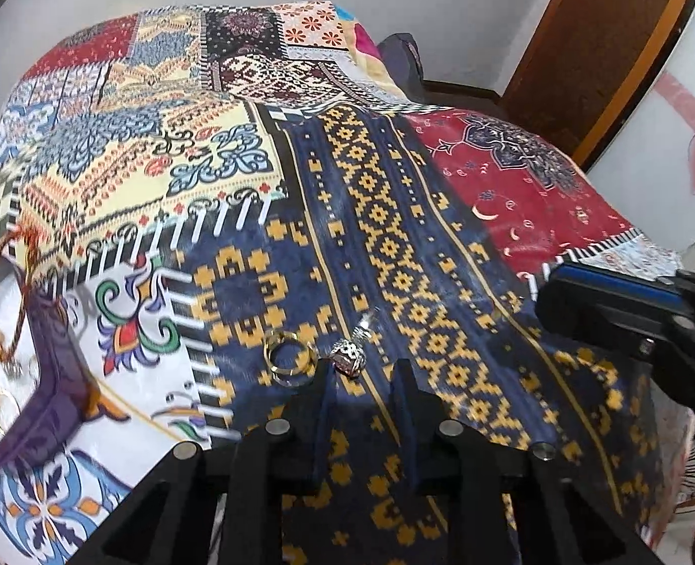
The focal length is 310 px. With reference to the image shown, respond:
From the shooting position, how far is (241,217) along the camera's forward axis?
0.423 feet

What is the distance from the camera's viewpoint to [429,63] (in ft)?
4.552

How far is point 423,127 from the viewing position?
184mm

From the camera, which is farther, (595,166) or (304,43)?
(595,166)

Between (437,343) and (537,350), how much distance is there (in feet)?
0.153

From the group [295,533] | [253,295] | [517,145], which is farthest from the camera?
[517,145]

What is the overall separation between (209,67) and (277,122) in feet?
1.171

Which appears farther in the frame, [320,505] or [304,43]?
[304,43]

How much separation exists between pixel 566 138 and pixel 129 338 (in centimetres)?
193.5

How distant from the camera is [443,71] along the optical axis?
1.464 meters

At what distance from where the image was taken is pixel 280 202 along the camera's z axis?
13.7 centimetres

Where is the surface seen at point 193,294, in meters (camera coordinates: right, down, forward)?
(-0.065, 0.005, 0.119)

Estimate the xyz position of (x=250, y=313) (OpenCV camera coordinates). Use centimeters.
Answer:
(-4.1, 1.3, 12.6)

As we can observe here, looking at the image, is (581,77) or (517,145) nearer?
(517,145)

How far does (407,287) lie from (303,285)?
5.1cm

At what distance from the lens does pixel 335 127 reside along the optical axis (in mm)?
161

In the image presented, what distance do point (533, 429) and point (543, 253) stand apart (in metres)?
0.090

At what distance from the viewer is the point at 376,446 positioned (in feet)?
0.360

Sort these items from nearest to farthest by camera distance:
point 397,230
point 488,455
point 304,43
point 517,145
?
1. point 488,455
2. point 397,230
3. point 517,145
4. point 304,43

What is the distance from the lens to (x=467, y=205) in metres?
0.163

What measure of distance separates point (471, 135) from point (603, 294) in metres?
0.158

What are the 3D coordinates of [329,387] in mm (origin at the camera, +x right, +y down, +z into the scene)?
(-6, 36, 101)

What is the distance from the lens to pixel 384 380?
0.127 meters
